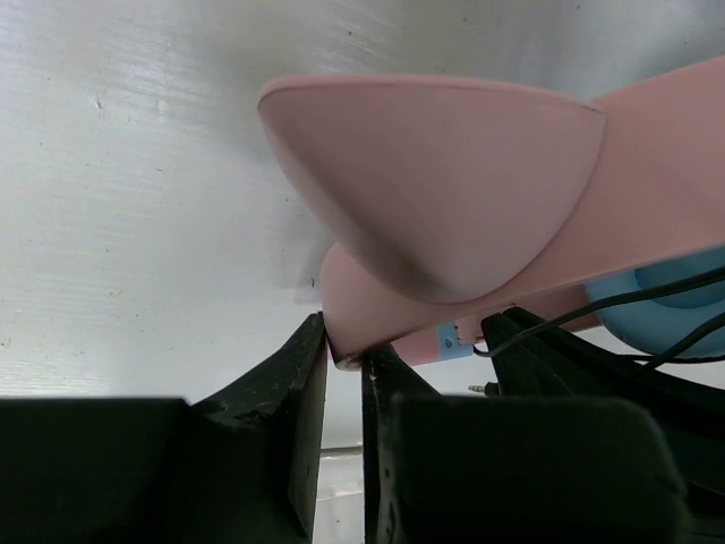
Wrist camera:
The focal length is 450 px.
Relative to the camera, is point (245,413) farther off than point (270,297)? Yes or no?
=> No.
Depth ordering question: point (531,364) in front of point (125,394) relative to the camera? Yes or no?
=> Yes.
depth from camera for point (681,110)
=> ~3.0 in.
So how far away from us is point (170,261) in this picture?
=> ~7.2 in.
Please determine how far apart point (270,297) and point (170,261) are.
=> ~2.0 in.
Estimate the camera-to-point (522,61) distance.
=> ~5.9 in.
